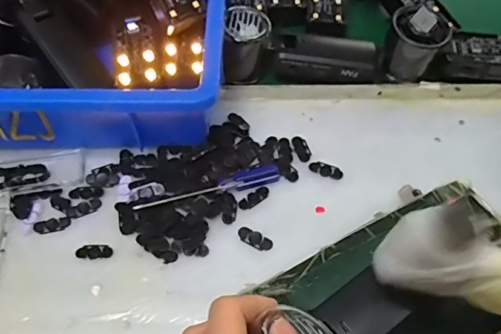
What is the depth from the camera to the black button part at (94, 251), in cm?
36.6
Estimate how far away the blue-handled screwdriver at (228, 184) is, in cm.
38.6
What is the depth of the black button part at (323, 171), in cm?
39.7
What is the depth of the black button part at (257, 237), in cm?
36.4
